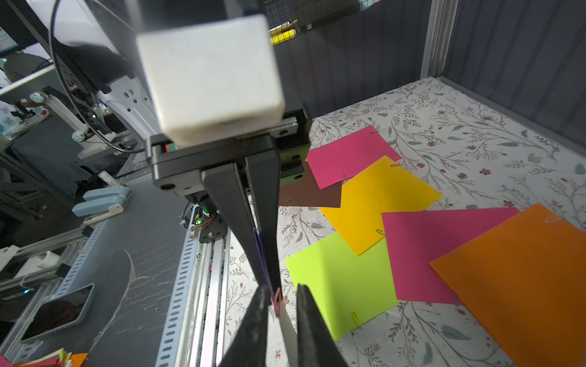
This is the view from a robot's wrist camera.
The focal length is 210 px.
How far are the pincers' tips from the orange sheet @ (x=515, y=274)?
39 cm
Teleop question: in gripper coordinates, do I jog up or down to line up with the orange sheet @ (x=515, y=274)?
down
